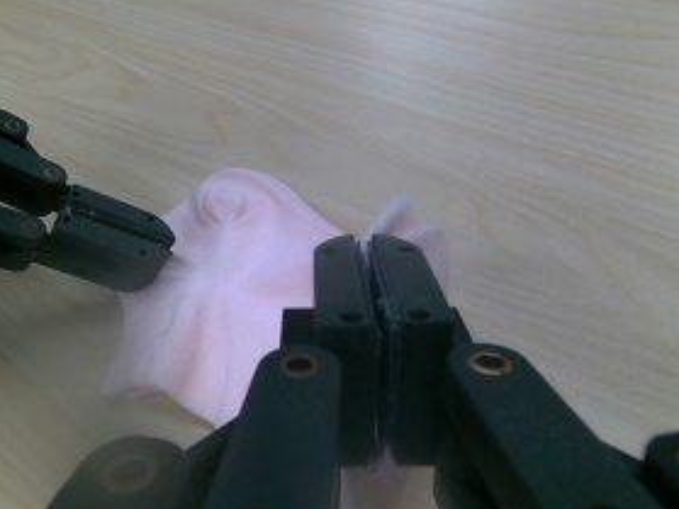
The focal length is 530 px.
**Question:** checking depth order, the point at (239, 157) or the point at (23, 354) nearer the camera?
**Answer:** The point at (23, 354).

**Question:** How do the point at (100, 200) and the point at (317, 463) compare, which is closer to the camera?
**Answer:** It's the point at (317, 463).

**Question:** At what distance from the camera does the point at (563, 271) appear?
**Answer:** About 0.182 m.

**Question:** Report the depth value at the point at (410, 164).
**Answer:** Depth: 0.222 m.

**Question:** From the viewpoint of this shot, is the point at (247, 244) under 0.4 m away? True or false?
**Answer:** True.

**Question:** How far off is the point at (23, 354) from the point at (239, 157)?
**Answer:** Straight line: 0.122 m.

